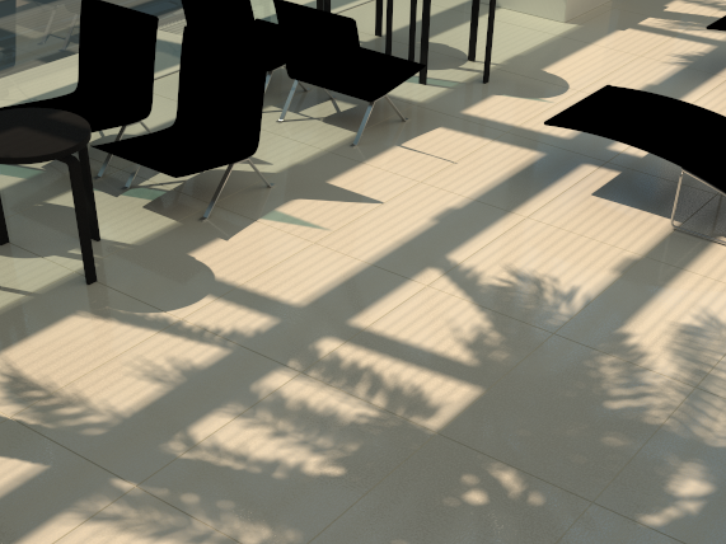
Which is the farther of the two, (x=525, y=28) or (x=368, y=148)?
(x=525, y=28)

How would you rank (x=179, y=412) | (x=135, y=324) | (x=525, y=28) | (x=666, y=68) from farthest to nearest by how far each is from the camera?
1. (x=525, y=28)
2. (x=666, y=68)
3. (x=135, y=324)
4. (x=179, y=412)

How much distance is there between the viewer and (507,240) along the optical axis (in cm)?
690

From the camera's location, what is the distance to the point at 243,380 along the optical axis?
5504mm

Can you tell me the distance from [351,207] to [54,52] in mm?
2594

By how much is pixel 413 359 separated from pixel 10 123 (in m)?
2.52

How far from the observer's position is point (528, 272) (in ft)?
21.5

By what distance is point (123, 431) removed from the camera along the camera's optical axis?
5.12 m

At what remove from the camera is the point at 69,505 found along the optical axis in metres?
4.65

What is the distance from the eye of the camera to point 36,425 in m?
5.15

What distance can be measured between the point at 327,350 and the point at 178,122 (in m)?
2.50

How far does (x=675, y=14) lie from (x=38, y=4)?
240 inches

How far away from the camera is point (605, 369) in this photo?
5663 millimetres

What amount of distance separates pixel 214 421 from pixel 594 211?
10.6ft

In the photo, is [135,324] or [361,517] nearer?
[361,517]

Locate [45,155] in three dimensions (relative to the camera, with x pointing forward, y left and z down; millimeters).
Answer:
(5897, 1614, -571)

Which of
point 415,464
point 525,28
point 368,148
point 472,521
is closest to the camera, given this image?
point 472,521

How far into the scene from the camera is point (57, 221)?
696cm

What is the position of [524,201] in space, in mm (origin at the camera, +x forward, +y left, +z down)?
(7391, -1057, -448)

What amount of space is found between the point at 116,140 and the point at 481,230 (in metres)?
2.48

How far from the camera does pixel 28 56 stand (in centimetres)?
811

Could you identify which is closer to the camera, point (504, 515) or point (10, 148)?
point (504, 515)

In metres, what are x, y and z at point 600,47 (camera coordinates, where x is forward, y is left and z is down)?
(10.19, -2.11, -1.95)
